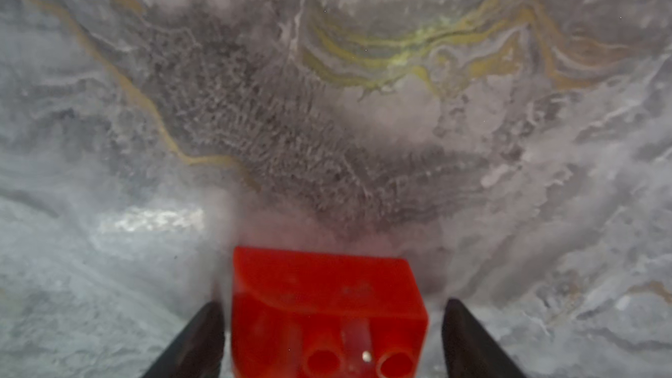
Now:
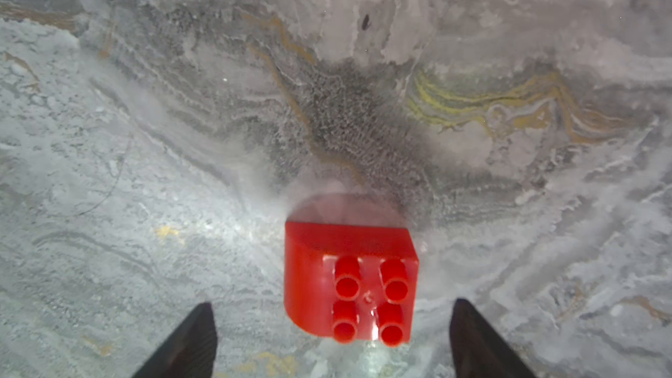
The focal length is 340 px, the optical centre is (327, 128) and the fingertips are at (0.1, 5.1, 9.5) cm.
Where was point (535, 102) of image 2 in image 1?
[498, 35]
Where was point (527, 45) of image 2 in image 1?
out of view
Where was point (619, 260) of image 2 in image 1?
[626, 241]
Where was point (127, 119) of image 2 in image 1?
out of view
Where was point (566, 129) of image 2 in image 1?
[547, 70]
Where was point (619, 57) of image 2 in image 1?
out of view
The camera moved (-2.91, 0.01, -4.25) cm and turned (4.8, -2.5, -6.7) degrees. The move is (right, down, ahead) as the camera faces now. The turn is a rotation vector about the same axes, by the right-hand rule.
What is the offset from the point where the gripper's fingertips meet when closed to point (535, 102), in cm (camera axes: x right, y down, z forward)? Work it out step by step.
Same point in image 1: (498, 35)
Lens distortion: small, but non-square pixels can throw off triangulation
Depth by eye: about 12.0 cm
Right of the camera = (x - centre x) * depth / focal length = (535 - 327) * 12.0 / 340 = 7.3 cm
Down from the camera = (y - centre y) * depth / focal length = (102 - 128) * 12.0 / 340 = -0.9 cm
Offset = (right, down, depth) - fingertips = (7.3, -0.9, 12.0) - (0.1, 5.1, 9.5) = (7.2, -6.0, 2.5) cm
Would closing now pinch that exact spot? no
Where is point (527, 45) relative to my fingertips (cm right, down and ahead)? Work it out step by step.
Same point in image 1: out of view, so can't triangulate
Depth by eye: about 11.5 cm
Right of the camera: about 6.8 cm
Down from the camera: about -2.6 cm
Offset = (right, down, depth) - fingertips = (6.8, -2.6, 11.5) - (0.1, 5.1, 9.5) = (6.7, -7.7, 2.0) cm
Would closing now pinch that exact spot? no
